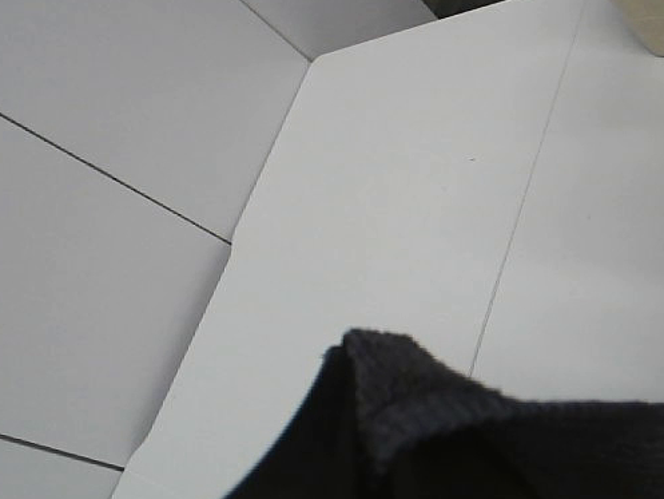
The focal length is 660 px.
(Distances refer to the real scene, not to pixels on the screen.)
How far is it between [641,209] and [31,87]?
855mm

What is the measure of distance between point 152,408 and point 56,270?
29.2cm

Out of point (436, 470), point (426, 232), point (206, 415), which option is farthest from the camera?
point (206, 415)

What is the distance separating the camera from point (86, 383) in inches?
42.62

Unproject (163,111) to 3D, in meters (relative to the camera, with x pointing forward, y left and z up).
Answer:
(1.139, 0.288, 0.236)

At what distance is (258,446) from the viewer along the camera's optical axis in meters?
0.907

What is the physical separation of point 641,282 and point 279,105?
85.8 cm

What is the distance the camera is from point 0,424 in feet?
3.287

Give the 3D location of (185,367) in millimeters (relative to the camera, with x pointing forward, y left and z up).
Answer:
(1138, 247, -197)

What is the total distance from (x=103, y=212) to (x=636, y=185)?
0.798 metres

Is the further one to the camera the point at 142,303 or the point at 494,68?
the point at 142,303

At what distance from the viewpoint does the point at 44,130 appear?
1.014 metres

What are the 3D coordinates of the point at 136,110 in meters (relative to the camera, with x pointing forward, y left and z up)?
(1.108, 0.323, 0.232)

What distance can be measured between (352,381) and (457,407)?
1.7cm

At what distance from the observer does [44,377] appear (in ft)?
3.410

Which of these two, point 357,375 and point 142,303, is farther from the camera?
point 142,303

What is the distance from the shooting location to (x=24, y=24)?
3.226 ft

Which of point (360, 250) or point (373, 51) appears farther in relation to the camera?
point (373, 51)

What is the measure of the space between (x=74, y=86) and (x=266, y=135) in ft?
1.207

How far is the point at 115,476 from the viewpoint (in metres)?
1.120

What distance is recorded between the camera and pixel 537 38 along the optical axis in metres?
0.860

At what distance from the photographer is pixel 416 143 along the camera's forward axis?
950 millimetres

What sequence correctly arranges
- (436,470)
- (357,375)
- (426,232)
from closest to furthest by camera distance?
(436,470) → (357,375) → (426,232)
